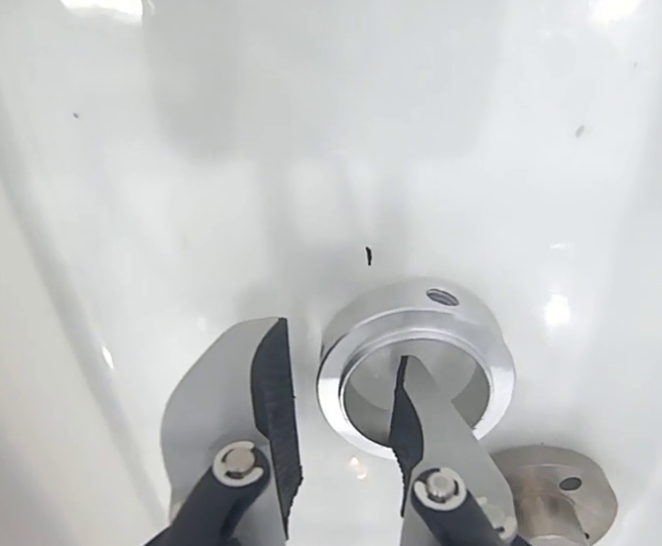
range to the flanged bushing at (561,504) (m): 0.132
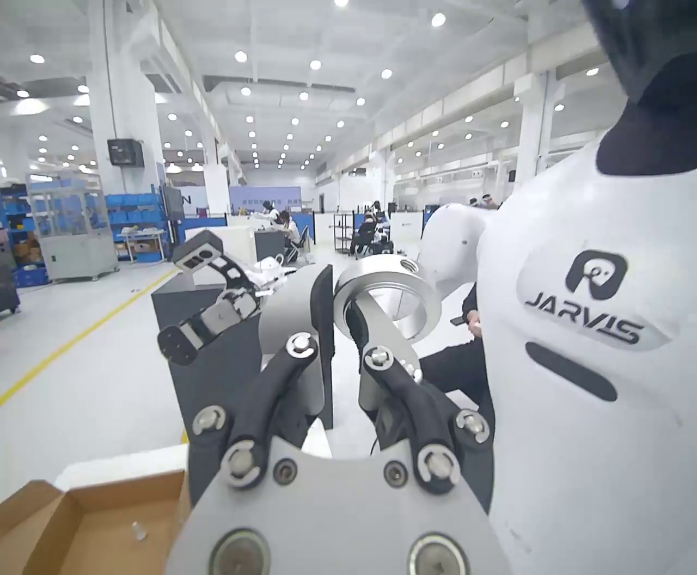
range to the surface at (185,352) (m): 0.354
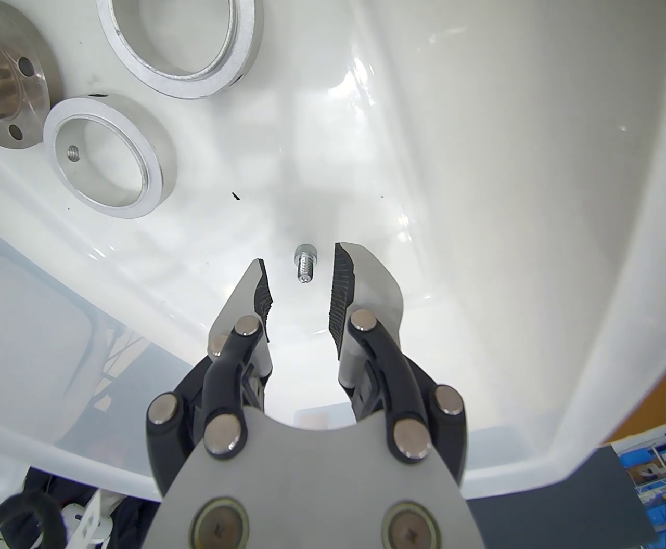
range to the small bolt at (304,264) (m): 0.130
